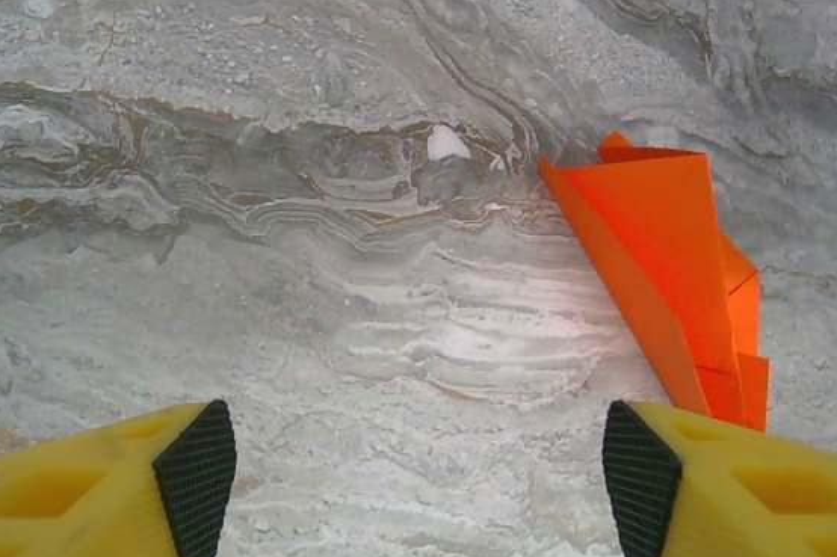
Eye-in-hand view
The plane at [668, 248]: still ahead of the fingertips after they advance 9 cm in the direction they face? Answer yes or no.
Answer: Yes.
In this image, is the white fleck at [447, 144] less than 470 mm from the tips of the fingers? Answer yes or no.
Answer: Yes.
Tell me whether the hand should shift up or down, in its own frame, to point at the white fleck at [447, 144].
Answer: Down.
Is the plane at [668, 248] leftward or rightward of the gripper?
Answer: right
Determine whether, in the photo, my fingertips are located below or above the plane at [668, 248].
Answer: Below.
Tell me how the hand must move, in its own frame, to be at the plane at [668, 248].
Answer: 10.7 cm right, 5.1 cm down, 15.3 cm forward.
